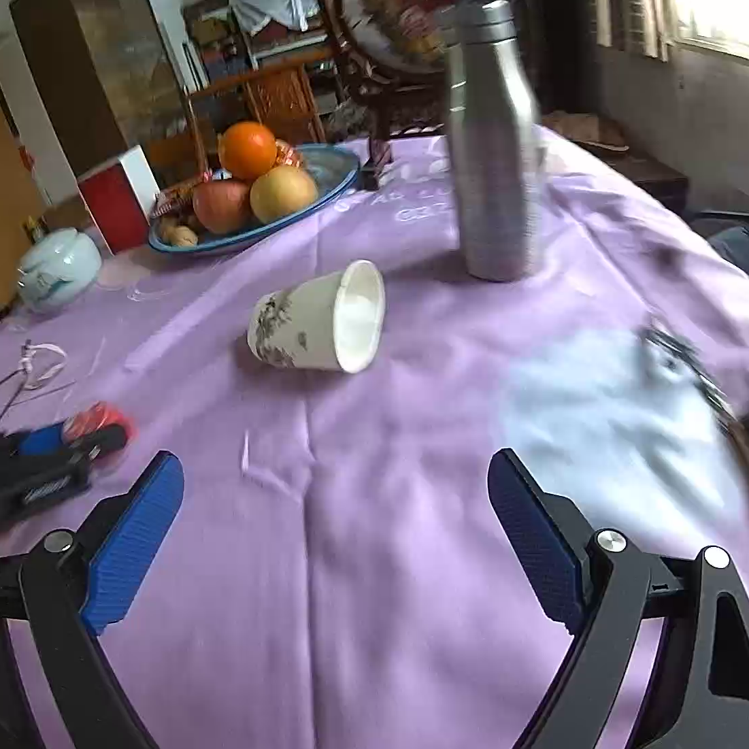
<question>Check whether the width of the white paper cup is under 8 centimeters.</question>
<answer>Yep</answer>
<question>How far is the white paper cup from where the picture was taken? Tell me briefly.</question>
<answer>Roughly 26.4 centimeters from the viewpoint.</answer>
